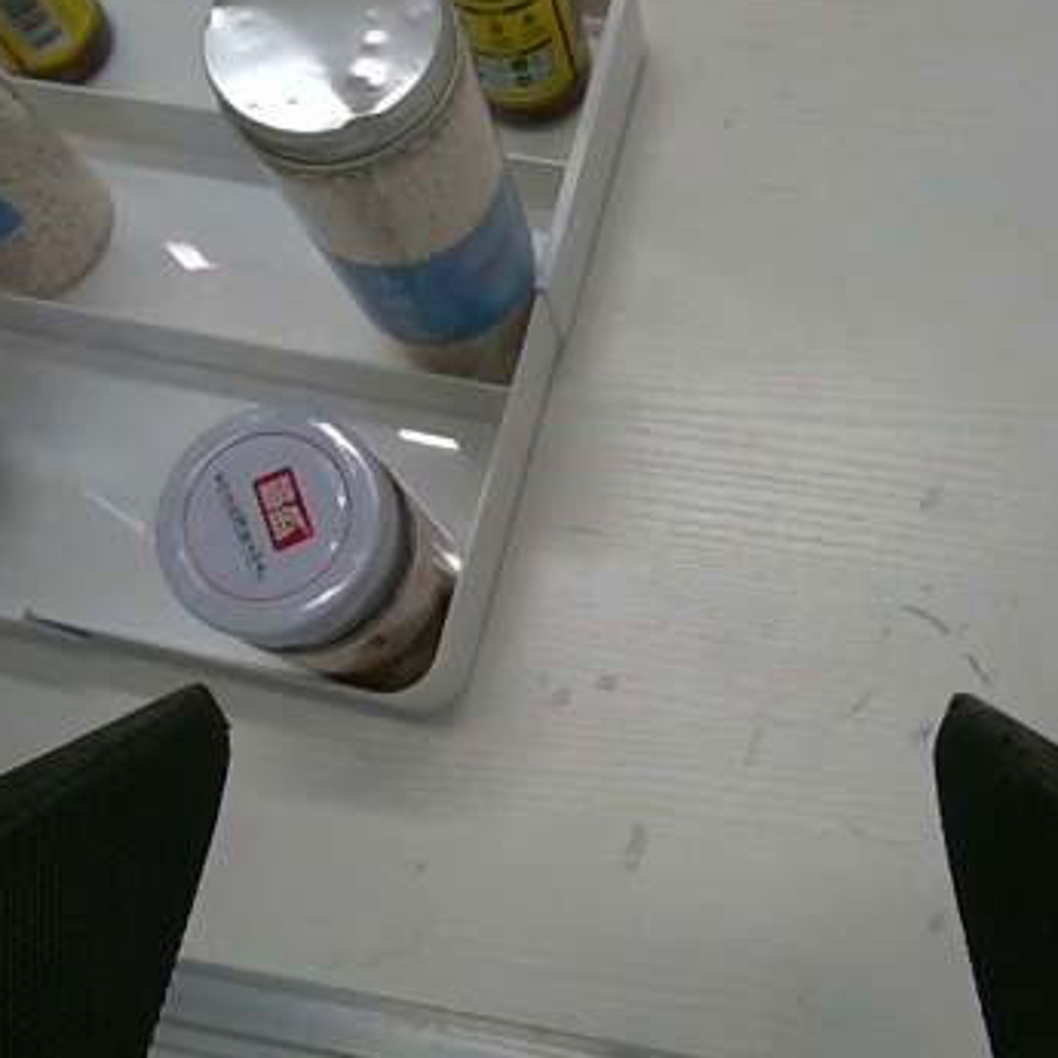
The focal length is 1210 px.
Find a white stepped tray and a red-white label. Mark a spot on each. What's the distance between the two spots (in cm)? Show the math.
White stepped tray: pixel (207, 317), depth: about 43.0 cm
Red-white label: pixel (280, 507), depth: about 30.4 cm
Gap in the image plane: about 9.9 cm
Depth gap = 43.0 - 30.4 = 12.6 cm
Distance = sqrt(gap in the image plane^2 + depth gap^2) = sqrt(9.9^2 + 12.6^2) = 16.0 cm
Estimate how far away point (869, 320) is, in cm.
40.3
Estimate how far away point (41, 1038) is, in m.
0.104
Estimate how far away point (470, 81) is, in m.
0.288
